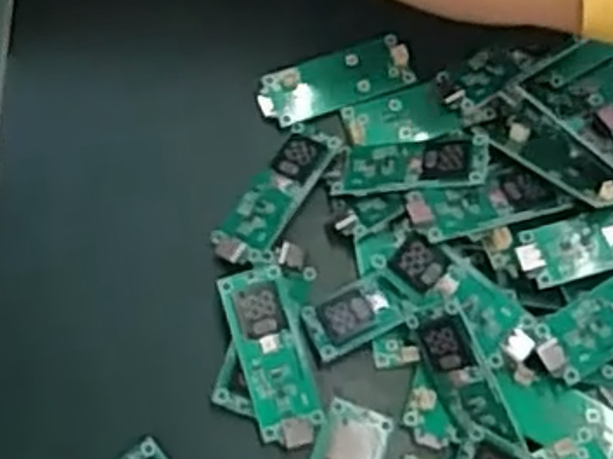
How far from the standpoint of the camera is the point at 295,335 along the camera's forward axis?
315mm

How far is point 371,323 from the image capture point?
12.37 inches

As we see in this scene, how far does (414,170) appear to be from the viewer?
0.32 metres

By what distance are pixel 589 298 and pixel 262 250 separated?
9.7 cm

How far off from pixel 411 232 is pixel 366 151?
35 millimetres

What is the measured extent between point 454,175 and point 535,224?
28 millimetres

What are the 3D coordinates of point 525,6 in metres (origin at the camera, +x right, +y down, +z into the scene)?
(0.062, -0.063, 0.296)

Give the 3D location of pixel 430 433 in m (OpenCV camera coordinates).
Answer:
(0.036, 0.059, 0.313)

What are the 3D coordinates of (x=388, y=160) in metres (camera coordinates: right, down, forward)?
(0.026, -0.022, 0.330)

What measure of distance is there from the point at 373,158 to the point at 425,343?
6.1 cm

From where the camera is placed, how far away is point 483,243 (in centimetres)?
31.4

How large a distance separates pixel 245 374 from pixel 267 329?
1.4 centimetres

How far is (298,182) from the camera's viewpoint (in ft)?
1.08

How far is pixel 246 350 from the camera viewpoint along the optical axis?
31.2 centimetres

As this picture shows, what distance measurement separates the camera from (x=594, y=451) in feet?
0.98

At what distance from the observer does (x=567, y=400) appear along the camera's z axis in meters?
0.31

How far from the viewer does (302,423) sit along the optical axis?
12.26 inches
